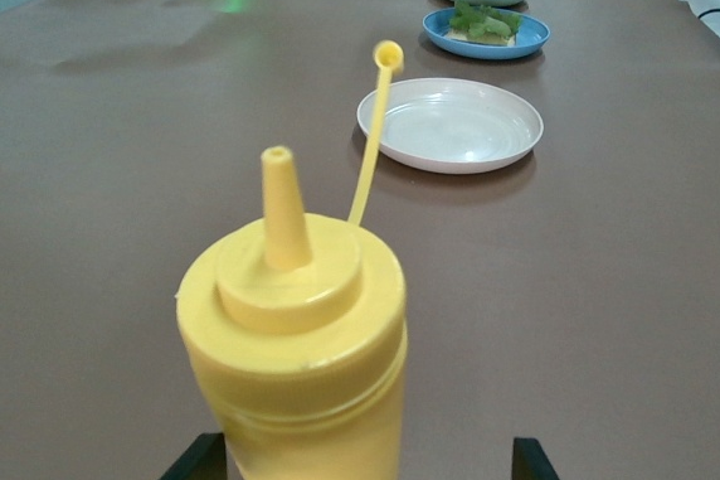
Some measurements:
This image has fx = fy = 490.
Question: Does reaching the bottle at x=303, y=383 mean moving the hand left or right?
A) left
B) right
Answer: A

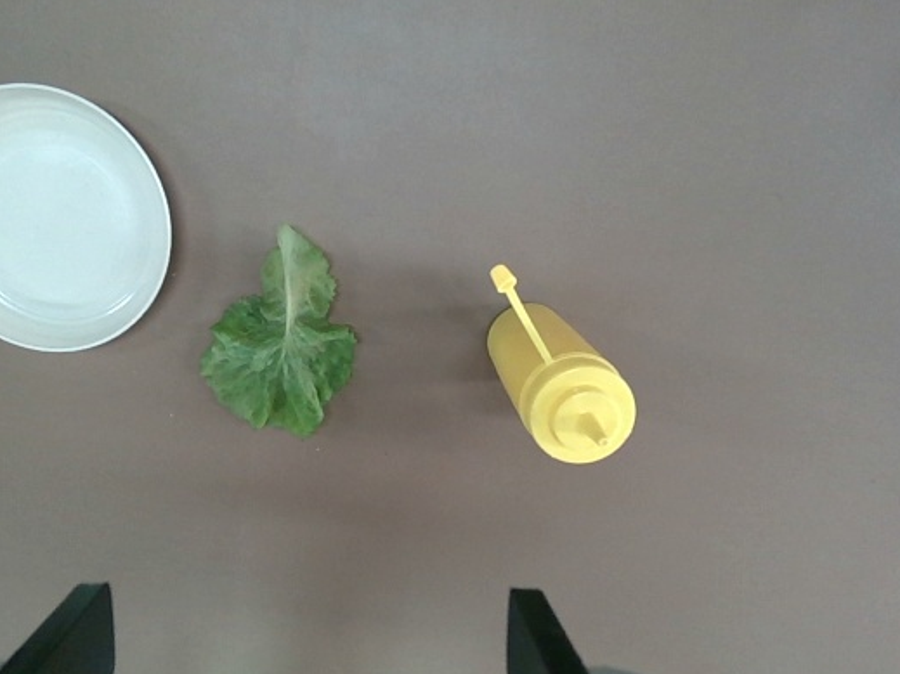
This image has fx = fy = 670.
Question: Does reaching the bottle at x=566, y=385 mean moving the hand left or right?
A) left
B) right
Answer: B

